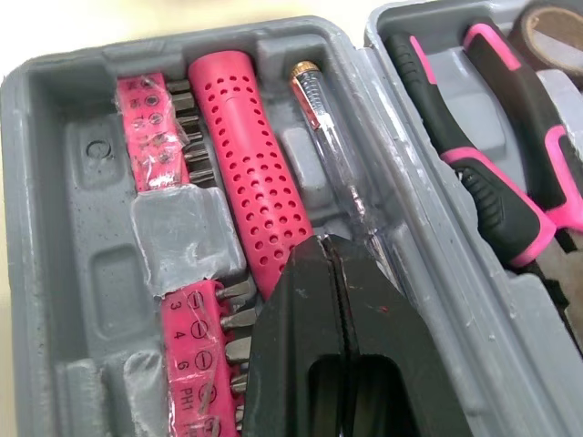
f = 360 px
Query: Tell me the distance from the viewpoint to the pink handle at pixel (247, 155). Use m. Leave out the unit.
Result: 0.112
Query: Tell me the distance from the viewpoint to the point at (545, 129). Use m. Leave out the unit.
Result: 0.129
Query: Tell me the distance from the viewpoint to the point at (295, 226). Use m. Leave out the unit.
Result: 0.106
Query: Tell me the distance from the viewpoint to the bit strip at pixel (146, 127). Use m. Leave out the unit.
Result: 0.116
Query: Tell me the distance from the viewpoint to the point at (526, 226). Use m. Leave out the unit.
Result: 0.112
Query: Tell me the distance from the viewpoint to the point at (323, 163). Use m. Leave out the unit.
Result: 0.124
